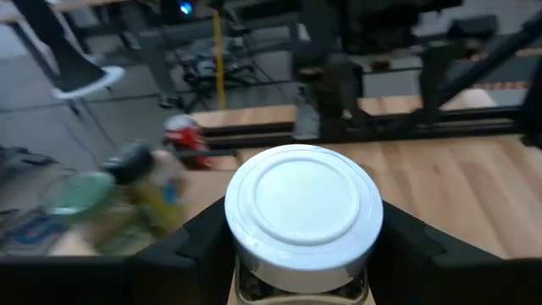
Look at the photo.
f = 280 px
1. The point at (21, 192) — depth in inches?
79.0 inches
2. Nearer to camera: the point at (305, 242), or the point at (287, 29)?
the point at (305, 242)
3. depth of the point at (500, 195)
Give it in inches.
16.7 inches
